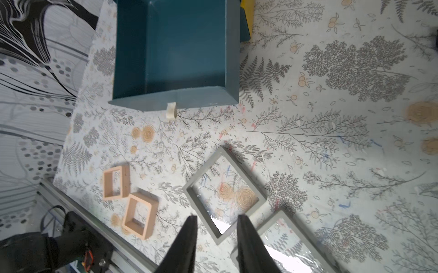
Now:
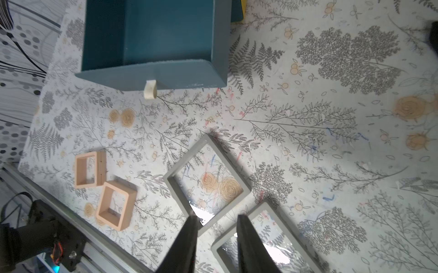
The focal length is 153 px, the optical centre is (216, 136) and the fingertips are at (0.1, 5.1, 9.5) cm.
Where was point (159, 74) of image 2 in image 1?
[179, 98]
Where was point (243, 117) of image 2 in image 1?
[255, 129]
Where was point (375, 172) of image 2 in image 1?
[391, 178]
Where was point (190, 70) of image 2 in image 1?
[206, 93]
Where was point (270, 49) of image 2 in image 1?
[277, 64]
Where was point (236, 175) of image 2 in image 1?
[251, 184]
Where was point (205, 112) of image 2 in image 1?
[219, 126]
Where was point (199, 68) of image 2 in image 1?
[215, 92]
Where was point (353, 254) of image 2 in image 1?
[375, 262]
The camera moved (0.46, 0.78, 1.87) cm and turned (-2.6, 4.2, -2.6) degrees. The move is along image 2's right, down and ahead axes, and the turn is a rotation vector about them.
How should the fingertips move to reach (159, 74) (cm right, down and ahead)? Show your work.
Match in image 1: (179, 98)
Lens distortion: small, but non-square pixels can throw off triangulation
Depth by eye ≈ 17.2 cm
Right of the camera ≈ -6.4 cm
Down from the camera ≈ -6.5 cm
Offset = (right, down, depth) - fingertips = (-6.4, -6.5, 17.2) - (0.1, 5.1, 9.5) = (-6.5, -11.6, 7.7) cm
If I closed now, would that point be between the fingertips? no
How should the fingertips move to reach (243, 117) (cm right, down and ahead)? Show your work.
Match in image 1: (255, 129)
Lens distortion: small
With the camera's turn undone = (255, 129) rotated by (2.6, -4.2, 2.6) degrees = (244, 124)
Shift in y = 124 - 117 = 7 px, too small to triangulate
Depth by eye ≈ 25.4 cm
Right of the camera ≈ 4.4 cm
Down from the camera ≈ -3.0 cm
Offset = (right, down, depth) - fingertips = (4.4, -3.0, 25.4) - (0.1, 5.1, 9.5) = (4.3, -8.1, 15.9) cm
If I closed now, would that point be between the fingertips? no
